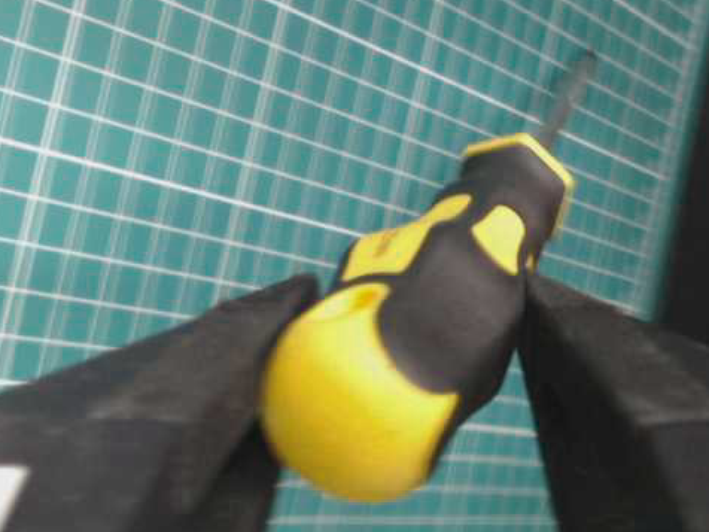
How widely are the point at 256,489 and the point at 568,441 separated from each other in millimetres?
41

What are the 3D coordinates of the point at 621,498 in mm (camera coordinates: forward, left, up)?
(94, -26, -23)

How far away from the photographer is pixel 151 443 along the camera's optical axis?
0.278ft

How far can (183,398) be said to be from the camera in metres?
0.096

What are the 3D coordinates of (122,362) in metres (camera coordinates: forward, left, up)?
(0.106, 0.025, -0.010)

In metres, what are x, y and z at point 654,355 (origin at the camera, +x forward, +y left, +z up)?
(0.105, -0.033, -0.010)

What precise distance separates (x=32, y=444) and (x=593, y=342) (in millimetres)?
62

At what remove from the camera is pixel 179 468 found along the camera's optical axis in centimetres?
9.1

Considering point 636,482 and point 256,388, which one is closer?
point 636,482

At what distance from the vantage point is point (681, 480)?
0.078 meters

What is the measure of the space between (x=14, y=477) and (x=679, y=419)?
0.058 meters

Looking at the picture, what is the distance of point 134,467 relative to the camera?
0.267 ft

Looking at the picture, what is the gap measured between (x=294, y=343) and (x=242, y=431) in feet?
0.041

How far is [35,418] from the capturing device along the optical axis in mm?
89

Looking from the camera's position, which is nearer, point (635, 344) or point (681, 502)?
point (681, 502)

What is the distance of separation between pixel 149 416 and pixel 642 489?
46 mm

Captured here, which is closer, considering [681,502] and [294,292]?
[681,502]

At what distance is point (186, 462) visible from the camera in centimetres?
9.3

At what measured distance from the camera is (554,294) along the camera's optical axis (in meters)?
0.134

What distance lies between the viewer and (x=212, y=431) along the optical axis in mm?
101
